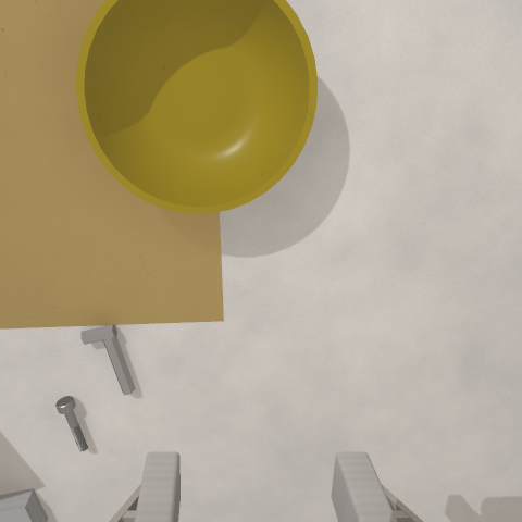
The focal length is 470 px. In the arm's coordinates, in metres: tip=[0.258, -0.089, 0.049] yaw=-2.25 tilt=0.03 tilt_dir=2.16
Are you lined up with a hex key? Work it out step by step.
Hex key: at (113, 353)
Spot straight below the gripper: (236, 265)
Gap right in the image ~ -0.062 m
Gap up in the image ~ -0.046 m
Image right, in the arm's axes = (cos(yaw), sin(yaw)) = (cos(-2.25), sin(-2.25)) = (-0.628, -0.778)
Image up, in the arm's axes = (-sin(yaw), cos(yaw)) = (0.778, -0.628)
Move = gap right * image right + gap up * image up = -0.062 * (-0.628, -0.778) + (-0.046) * (0.778, -0.628) = (0.003, 0.077) m
Target = tip + move = (0.258, -0.089) + (0.003, 0.077) = (0.261, -0.012) m
Length of the move = sqrt(0.003**2 + 0.077**2) = 0.077 m
Lined up (within 0.02 m)? 0.077 >= 0.02, so no
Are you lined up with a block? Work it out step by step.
Block: at (12, 508)
Spot straight below the gripper: (236, 265)
Gap right in the image ~ -0.126 m
Gap up in the image ~ -0.144 m
Image right, in the arm's axes = (cos(yaw), sin(yaw)) = (cos(-2.25), sin(-2.25)) = (-0.628, -0.778)
Image up, in the arm's axes = (-sin(yaw), cos(yaw)) = (0.778, -0.628)
Move = gap right * image right + gap up * image up = -0.126 * (-0.628, -0.778) + (-0.144) * (0.778, -0.628) = (-0.033, 0.188) m
Target = tip + move = (0.258, -0.089) + (-0.033, 0.188) = (0.225, 0.099) m
Length of the move = sqrt((-0.033)**2 + 0.188**2) = 0.191 m
Lined up (within 0.02 m)? 0.191 >= 0.02, so no
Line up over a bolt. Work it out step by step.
Bolt: at (67, 409)
Spot straight below the gripper: (236, 265)
Gap right in the image ~ -0.087 m
Gap up in the image ~ -0.078 m
Image right, in the arm's axes = (cos(yaw), sin(yaw)) = (cos(-2.25), sin(-2.25)) = (-0.628, -0.778)
Image up, in the arm's axes = (-sin(yaw), cos(yaw)) = (0.778, -0.628)
Move = gap right * image right + gap up * image up = -0.087 * (-0.628, -0.778) + (-0.078) * (0.778, -0.628) = (-0.006, 0.117) m
Target = tip + move = (0.258, -0.089) + (-0.006, 0.117) = (0.252, 0.028) m
Length of the move = sqrt((-0.006)**2 + 0.117**2) = 0.117 m
Lined up before moving (within 0.02 m)? 0.117 >= 0.02, so no
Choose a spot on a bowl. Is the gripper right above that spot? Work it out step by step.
Bowl: at (197, 98)
Spot straight below the gripper: (236, 265)
Gap right in the image ~ -0.018 m
Gap up in the image ~ 0.077 m
Image right, in the arm's axes = (cos(yaw), sin(yaw)) = (cos(-2.25), sin(-2.25)) = (-0.628, -0.778)
Image up, in the arm's axes = (-sin(yaw), cos(yaw)) = (0.778, -0.628)
Move = gap right * image right + gap up * image up = -0.018 * (-0.628, -0.778) + 0.077 * (0.778, -0.628) = (0.071, -0.034) m
Target = tip + move = (0.258, -0.089) + (0.071, -0.034) = (0.329, -0.123) m
Length of the move = sqrt(0.071**2 + (-0.034)**2) = 0.079 m
Lined up (within 0.02 m)? 0.079 >= 0.02, so no
